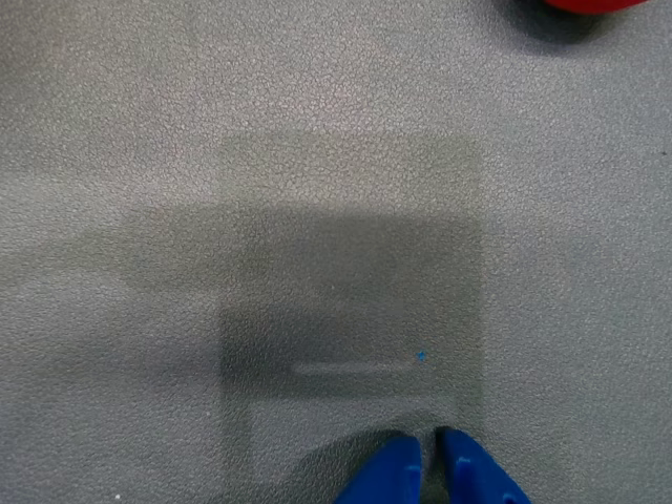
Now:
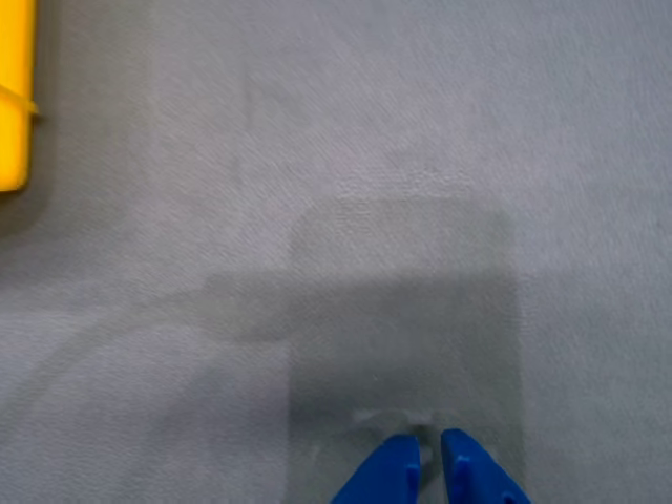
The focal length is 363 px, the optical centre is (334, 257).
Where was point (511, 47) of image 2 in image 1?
out of view
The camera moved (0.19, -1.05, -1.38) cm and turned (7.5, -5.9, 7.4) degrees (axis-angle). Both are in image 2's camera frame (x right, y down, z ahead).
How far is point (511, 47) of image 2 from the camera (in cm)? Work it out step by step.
Same point in image 1: out of view, so can't triangulate
Depth: about 12.2 cm
